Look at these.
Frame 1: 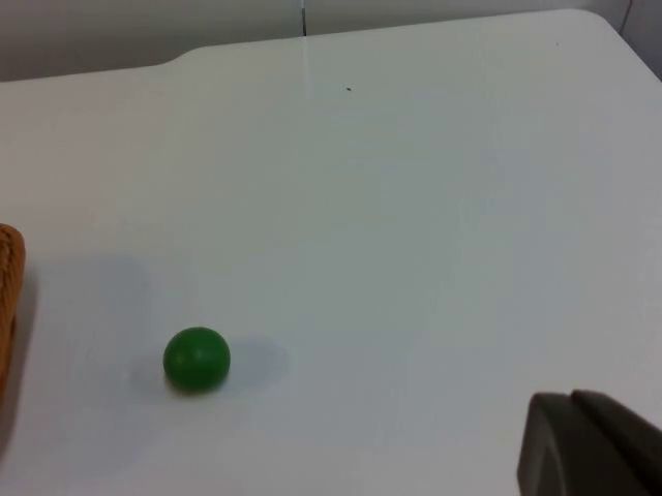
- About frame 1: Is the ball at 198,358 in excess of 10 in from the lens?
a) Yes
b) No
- a) Yes
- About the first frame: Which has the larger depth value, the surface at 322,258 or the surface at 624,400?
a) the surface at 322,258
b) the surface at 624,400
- a) the surface at 322,258
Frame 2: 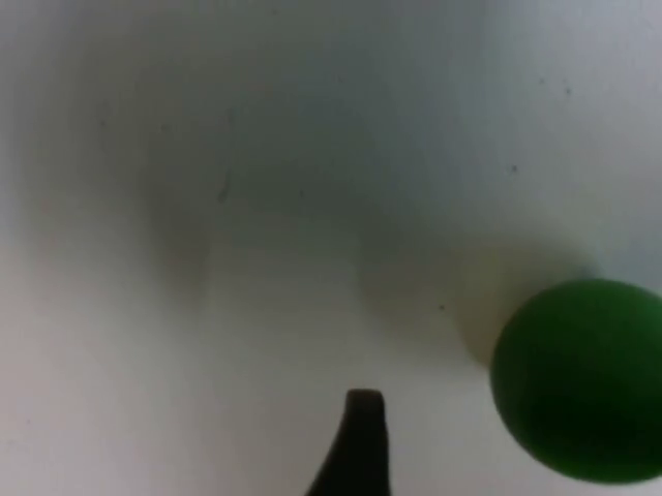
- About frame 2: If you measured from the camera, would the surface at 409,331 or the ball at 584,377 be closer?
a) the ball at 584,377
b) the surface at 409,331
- a) the ball at 584,377
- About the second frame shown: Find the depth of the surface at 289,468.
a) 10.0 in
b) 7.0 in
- b) 7.0 in
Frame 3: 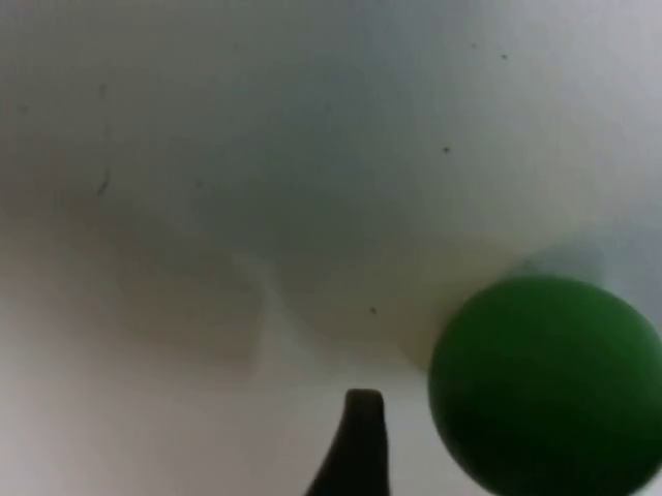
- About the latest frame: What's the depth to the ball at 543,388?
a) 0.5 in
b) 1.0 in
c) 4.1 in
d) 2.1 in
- c) 4.1 in
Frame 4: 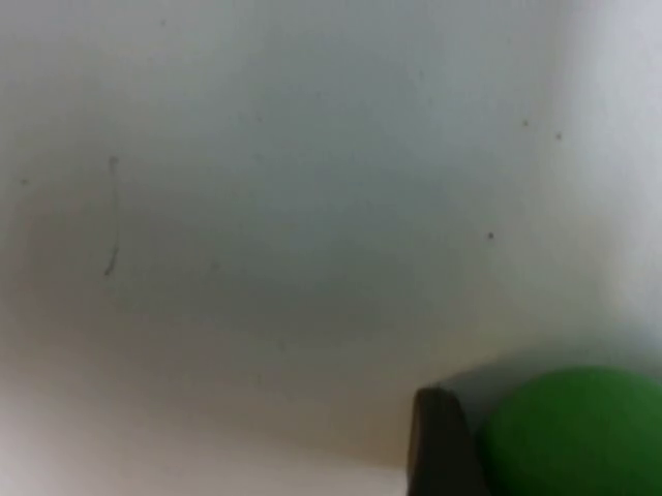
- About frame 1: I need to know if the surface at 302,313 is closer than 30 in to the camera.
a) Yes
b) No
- a) Yes
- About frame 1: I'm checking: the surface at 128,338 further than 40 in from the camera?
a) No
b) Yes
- a) No
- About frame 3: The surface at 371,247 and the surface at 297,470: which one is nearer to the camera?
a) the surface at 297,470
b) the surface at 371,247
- b) the surface at 371,247
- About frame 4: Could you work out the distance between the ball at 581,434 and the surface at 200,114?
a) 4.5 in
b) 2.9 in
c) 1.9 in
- b) 2.9 in
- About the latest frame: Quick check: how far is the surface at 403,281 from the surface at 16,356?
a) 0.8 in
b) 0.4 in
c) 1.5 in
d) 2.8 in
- d) 2.8 in
